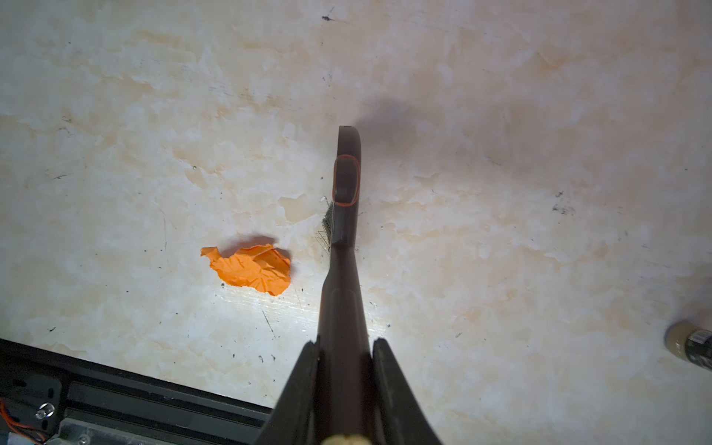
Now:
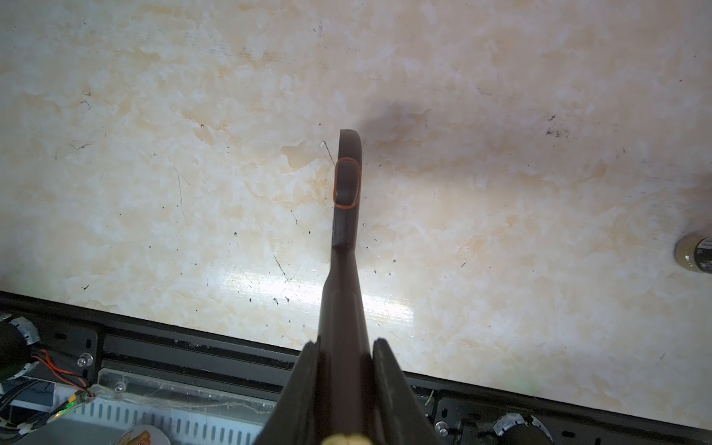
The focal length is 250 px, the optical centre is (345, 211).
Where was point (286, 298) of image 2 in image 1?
[272, 356]
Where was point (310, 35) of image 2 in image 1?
[318, 83]
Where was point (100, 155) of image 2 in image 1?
[78, 189]
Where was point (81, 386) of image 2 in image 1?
[38, 441]
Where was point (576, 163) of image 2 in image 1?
[579, 242]
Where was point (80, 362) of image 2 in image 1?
[40, 414]
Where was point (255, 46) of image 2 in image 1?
[259, 88]
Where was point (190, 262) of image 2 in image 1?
[171, 311]
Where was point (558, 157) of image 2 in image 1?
[562, 234]
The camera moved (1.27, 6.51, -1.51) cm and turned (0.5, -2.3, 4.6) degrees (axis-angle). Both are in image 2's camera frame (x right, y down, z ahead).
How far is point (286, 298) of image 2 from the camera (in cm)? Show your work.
Same point in image 1: (272, 356)
Lens distortion: small, but non-square pixels can throw off triangulation
Depth by eye ≈ 30.2 cm
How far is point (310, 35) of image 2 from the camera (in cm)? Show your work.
Same point in image 1: (318, 83)
Lens distortion: small, but non-square pixels can throw off triangulation
Depth by eye ≈ 28.8 cm
